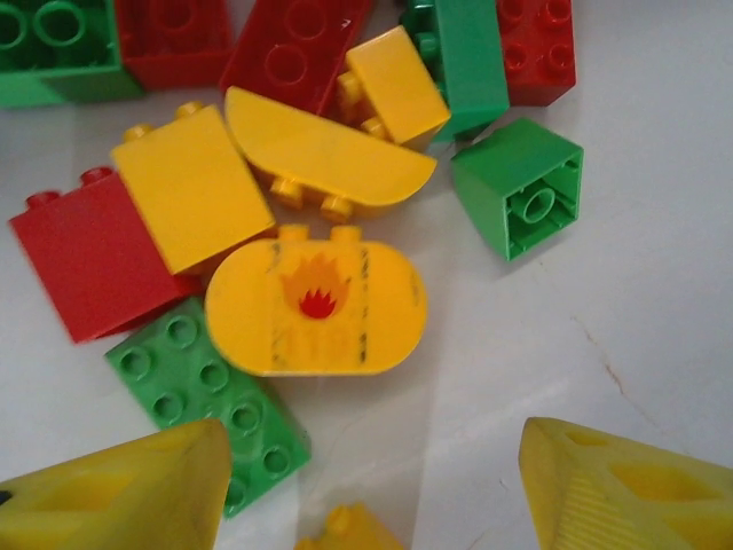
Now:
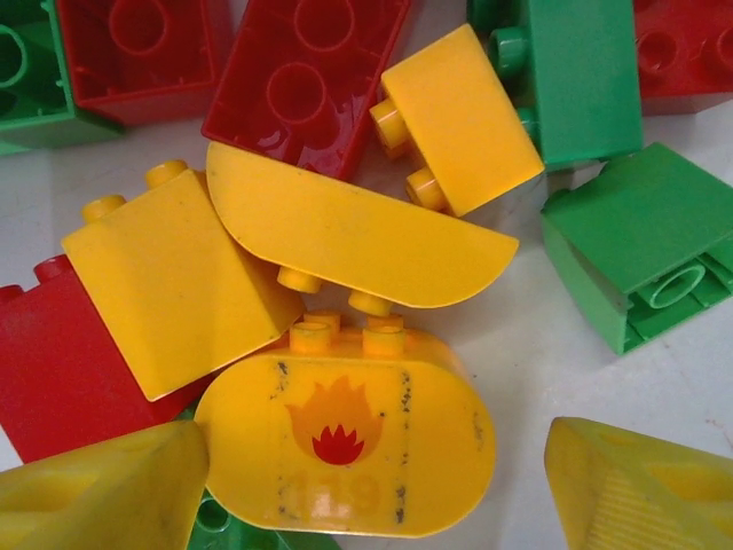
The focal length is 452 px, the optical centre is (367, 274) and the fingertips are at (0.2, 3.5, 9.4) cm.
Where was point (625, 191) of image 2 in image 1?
[506, 142]
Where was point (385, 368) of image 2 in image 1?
[351, 246]
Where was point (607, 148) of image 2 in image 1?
[489, 105]
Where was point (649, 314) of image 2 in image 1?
[526, 233]
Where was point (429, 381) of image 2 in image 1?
[381, 255]
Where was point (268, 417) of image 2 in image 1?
[265, 286]
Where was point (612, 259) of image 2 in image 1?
[495, 178]
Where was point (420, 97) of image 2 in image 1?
[373, 66]
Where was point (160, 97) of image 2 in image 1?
[186, 62]
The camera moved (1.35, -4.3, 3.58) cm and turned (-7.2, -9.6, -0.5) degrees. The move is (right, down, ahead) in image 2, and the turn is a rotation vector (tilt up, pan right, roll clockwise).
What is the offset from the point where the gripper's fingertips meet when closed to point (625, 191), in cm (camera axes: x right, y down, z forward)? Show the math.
Match in image 1: (506, 142)
Lens distortion: small
Corrected for the turn = (506, 142) rotated by (7.2, 9.6, 0.5) degrees = (605, 67)
Parallax in y = 67 − 191 = -124 px
Pixels from centre = 67 − 274 = -207 px
Depth = (focal length × move down − pixels from centre × move ahead) ÷ parallax = (452 × (-4.3) − (-207) × 3.58) ÷ (-124) = (-1943.6 − (-741.06)) ÷ (-124) = -1202.54 ÷ (-124) = 9.7 cm
Right of the camera = (x − centre x) × depth ÷ focal length = (625 − 367) × 9.7 ÷ 452 = 5.5 cm
Down from the camera = (y − centre y) × depth ÷ focal length = (191 − 274) × 9.7 ÷ 452 = -1.8 cm
Offset = (right, down, depth) − fingertips = (5.5, -1.8, 9.7) − (0.2, 3.5, 9.4) = (5.3, -5.3, 0.3) cm
Would the fingertips close on that exact spot? no
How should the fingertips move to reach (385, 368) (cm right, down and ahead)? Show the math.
Match in image 1: (351, 246)
Lens distortion: small
Corrected for the turn = (351, 246) rotated by (7.2, 9.6, 0.5) degrees = (428, 188)
Parallax in y = 188 − 368 = -180 px
Pixels from centre = 188 − 274 = -86 px
Depth = (focal length × move down − pixels from centre × move ahead) ÷ parallax = (452 × (-4.3) − (-86) × 3.58) ÷ (-180) = (-1943.6 − (-307.88)) ÷ (-180) = -1635.72 ÷ (-180) = 9.1 cm
Right of the camera = (x − centre x) × depth ÷ focal length = (385 − 367) × 9.1 ÷ 452 = 0.4 cm
Down from the camera = (y − centre y) × depth ÷ focal length = (368 − 274) × 9.1 ÷ 452 = 1.9 cm
Offset = (right, down, depth) − fingertips = (0.4, 1.9, 9.1) − (0.2, 3.5, 9.4) = (0.2, -1.6, -0.3) cm
Would the fingertips close on that exact spot? maybe
